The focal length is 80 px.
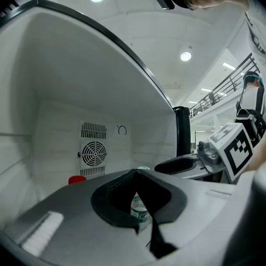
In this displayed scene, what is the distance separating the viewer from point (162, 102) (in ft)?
0.665

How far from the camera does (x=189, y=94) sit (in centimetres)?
579.6

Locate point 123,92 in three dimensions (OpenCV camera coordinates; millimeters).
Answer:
(-22, -91, 163)

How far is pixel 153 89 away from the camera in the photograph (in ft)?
0.500

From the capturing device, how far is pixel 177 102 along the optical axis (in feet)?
24.648

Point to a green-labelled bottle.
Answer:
(139, 212)

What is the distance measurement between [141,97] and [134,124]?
7.78 inches

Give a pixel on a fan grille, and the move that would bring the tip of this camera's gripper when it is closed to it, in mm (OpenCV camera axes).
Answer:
(93, 152), offset (-146, 16, 136)

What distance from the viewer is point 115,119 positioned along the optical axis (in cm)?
32.0

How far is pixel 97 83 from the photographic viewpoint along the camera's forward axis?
132 mm

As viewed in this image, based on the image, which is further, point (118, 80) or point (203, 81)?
point (203, 81)

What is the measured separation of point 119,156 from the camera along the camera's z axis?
32.6 centimetres

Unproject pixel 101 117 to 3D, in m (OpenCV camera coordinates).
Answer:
(-0.117, -0.055, 0.274)

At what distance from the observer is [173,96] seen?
6798 millimetres

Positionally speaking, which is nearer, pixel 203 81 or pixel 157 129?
pixel 157 129

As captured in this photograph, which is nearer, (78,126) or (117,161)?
(78,126)

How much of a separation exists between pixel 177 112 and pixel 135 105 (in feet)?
0.579

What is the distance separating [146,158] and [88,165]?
8.82 inches

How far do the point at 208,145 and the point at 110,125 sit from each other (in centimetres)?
30.7
